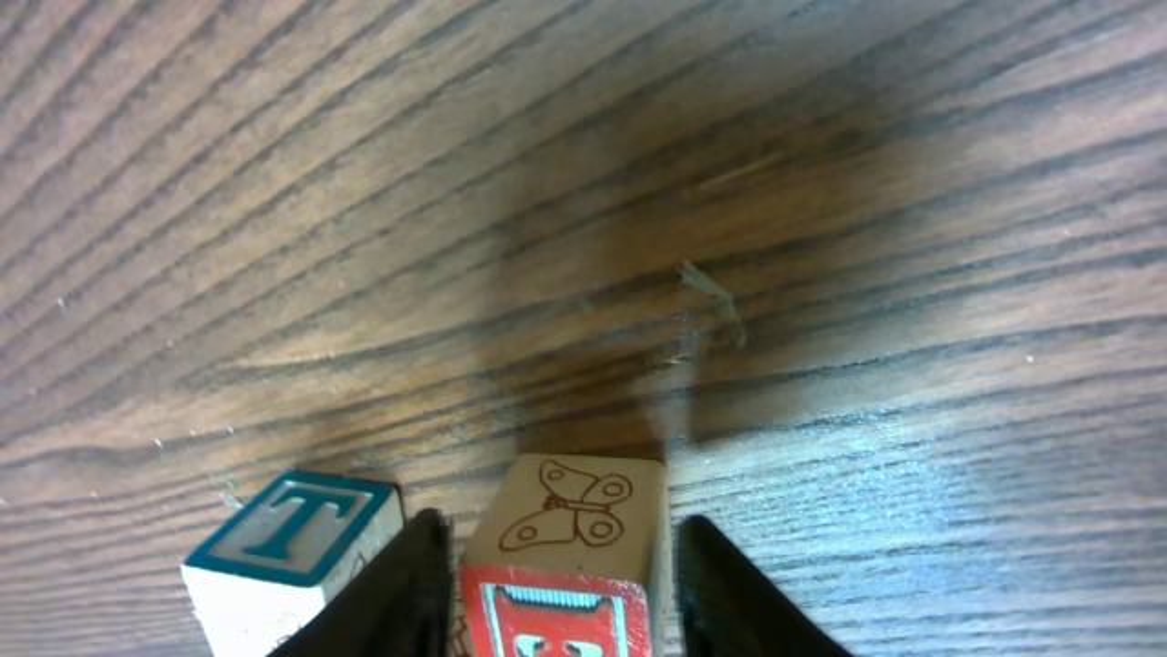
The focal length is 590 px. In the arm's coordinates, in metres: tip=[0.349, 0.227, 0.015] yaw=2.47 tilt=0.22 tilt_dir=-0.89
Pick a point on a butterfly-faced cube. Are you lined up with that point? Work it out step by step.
Butterfly-faced cube: at (566, 577)
Spot straight below the gripper: (577, 543)
Gap right in the image ≈ 0.001 m
Gap up in the image ≈ 0.003 m
Image right, in the arm's axes = (cos(yaw), sin(yaw)) = (cos(2.47), sin(2.47)) = (-0.783, 0.622)
Image up, in the arm's axes = (-sin(yaw), cos(yaw)) = (-0.622, -0.783)
Move = gap right × image right + gap up × image up = 0.001 × (-0.783, 0.622) + 0.003 × (-0.622, -0.783) = (-0.003, -0.002) m
New position = tip + move = (0.349, 0.227) + (-0.003, -0.002) = (0.346, 0.225) m
Distance to move = √((-0.003)² + (-0.002)²) = 0.004 m
Lined up (within 0.02 m)? 0.004 < 0.02, so yes
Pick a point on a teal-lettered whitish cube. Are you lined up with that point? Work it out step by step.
Teal-lettered whitish cube: at (281, 557)
Spot straight below the gripper: (577, 543)
Gap right in the image ≈ -0.056 m
Gap up in the image ≈ -0.014 m
Image right, in the arm's axes = (cos(yaw), sin(yaw)) = (cos(2.47), sin(2.47)) = (-0.783, 0.622)
Image up, in the arm's axes = (-sin(yaw), cos(yaw)) = (-0.622, -0.783)
Move = gap right × image right + gap up × image up = -0.056 × (-0.783, 0.622) + (-0.014) × (-0.622, -0.783) = (0.053, -0.024) m
New position = tip + move = (0.349, 0.227) + (0.053, -0.024) = (0.402, 0.203) m
Distance to move = √(0.053² + (-0.024)²) = 0.058 m
Lined up (within 0.02 m)? 0.058 ≥ 0.02, so no
